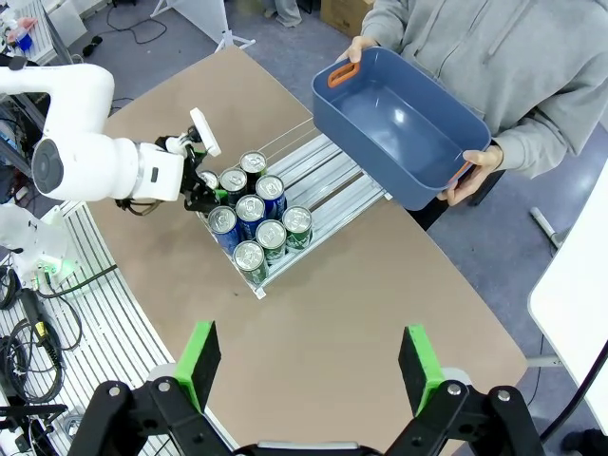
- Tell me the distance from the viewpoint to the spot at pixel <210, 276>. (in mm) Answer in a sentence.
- Along the camera's viewing axis, the spot at pixel <210, 276> is 694 mm out.
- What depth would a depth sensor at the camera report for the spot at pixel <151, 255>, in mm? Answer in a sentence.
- Seen from the camera, the spot at pixel <151, 255> lies at a depth of 704 mm.
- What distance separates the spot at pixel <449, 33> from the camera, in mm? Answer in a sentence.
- Measured from the camera, the spot at pixel <449, 33> is 526 mm away.
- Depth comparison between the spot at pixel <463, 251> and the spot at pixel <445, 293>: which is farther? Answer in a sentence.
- Between the spot at pixel <463, 251> and the spot at pixel <445, 293>, the more distant from the lens is the spot at pixel <463, 251>.
